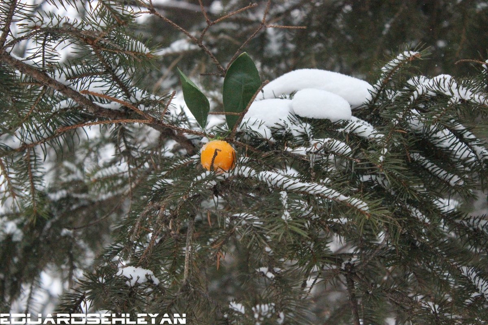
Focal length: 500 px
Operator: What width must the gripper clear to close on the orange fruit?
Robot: 49 mm
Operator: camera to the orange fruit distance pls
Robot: 686 mm
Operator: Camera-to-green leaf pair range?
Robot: 764 mm
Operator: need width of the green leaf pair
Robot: 120 mm
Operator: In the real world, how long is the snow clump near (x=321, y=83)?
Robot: 196 mm
